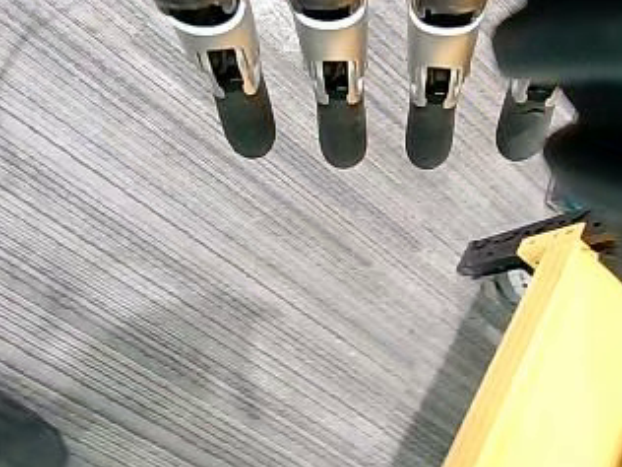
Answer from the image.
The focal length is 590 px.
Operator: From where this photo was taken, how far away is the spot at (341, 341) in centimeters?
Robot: 65.8 centimetres
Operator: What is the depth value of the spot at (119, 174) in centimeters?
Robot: 60.6 centimetres
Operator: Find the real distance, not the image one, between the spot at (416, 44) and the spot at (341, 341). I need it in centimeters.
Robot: 55.5 centimetres
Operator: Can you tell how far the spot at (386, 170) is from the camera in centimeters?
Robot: 72.1 centimetres
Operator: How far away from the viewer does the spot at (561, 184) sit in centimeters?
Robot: 6.1 centimetres
